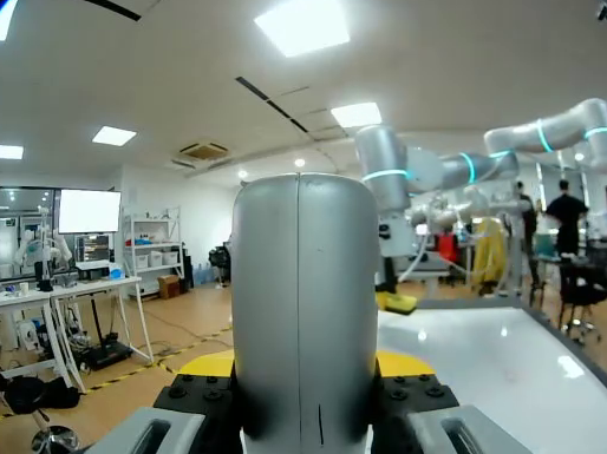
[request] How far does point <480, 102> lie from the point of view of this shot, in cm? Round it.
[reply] 234
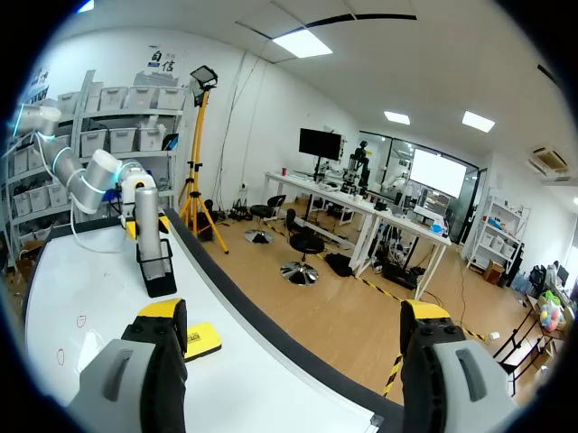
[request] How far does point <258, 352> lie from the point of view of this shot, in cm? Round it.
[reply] 27
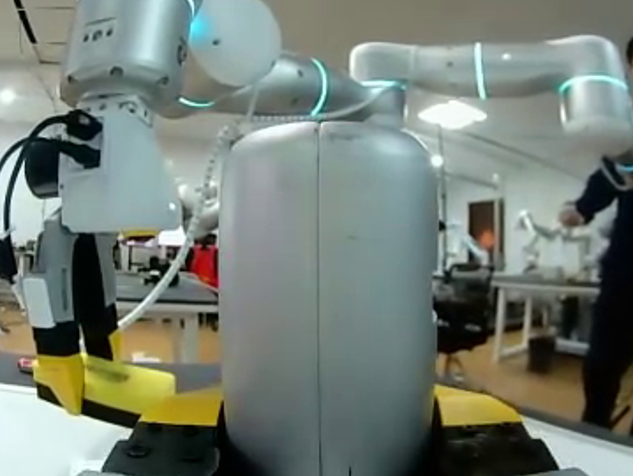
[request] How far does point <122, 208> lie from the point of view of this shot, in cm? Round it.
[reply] 21
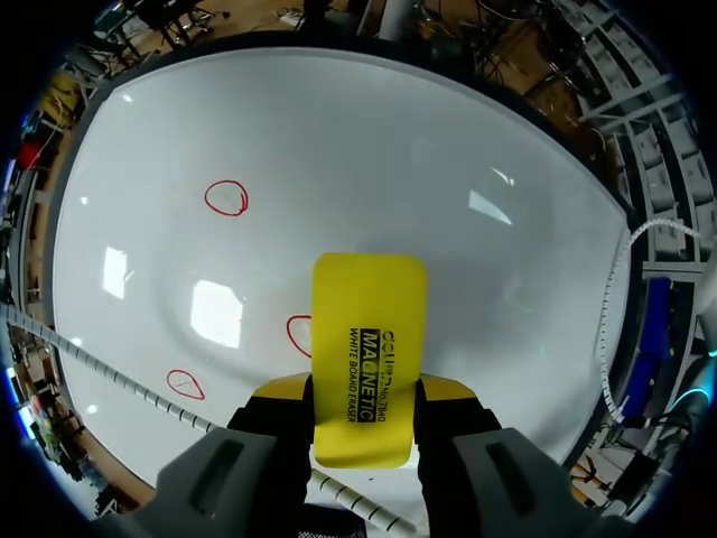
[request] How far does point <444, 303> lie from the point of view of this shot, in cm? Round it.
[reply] 15
